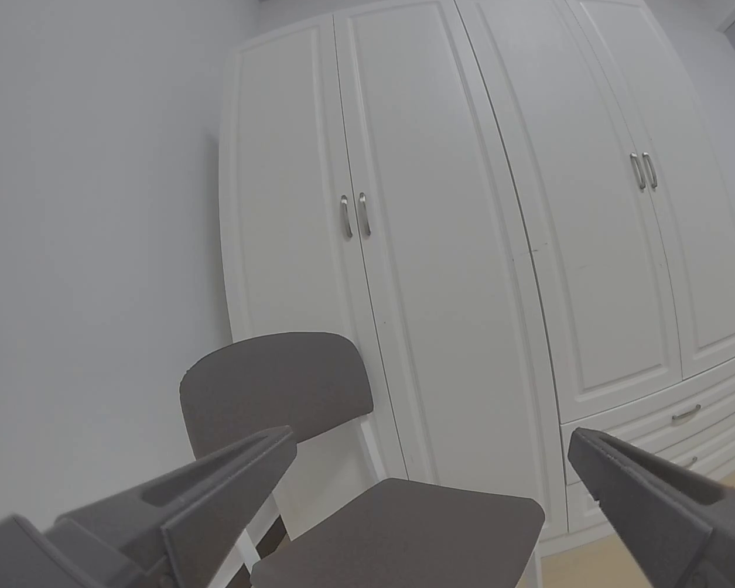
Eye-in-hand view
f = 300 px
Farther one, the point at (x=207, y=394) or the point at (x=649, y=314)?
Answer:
the point at (x=649, y=314)
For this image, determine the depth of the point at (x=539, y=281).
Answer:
642 millimeters
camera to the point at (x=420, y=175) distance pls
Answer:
711 millimeters
